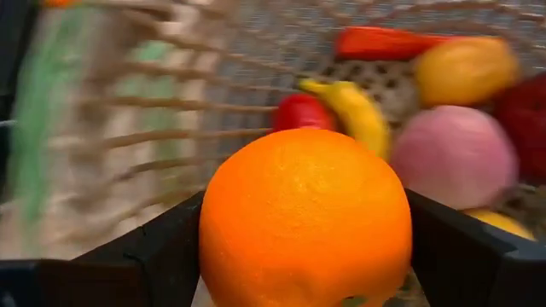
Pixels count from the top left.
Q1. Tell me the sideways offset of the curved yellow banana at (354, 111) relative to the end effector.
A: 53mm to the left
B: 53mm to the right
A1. B

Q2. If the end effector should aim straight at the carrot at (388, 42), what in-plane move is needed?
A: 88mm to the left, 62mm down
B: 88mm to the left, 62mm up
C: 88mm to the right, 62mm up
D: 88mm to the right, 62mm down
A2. C

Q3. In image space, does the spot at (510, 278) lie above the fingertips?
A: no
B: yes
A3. A

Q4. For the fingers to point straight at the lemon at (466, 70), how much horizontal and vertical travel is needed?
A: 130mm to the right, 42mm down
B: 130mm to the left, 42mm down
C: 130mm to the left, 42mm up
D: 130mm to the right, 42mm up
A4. D

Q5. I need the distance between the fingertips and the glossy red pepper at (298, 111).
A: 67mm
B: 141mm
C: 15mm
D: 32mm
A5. B

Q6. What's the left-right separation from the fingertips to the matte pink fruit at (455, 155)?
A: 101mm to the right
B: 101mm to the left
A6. A

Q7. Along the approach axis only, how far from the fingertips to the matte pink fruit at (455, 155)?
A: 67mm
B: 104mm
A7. A

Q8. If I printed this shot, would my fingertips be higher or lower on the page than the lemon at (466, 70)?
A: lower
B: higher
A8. A

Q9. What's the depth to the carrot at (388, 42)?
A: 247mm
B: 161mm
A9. A

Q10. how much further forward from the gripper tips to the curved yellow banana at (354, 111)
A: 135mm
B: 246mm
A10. A

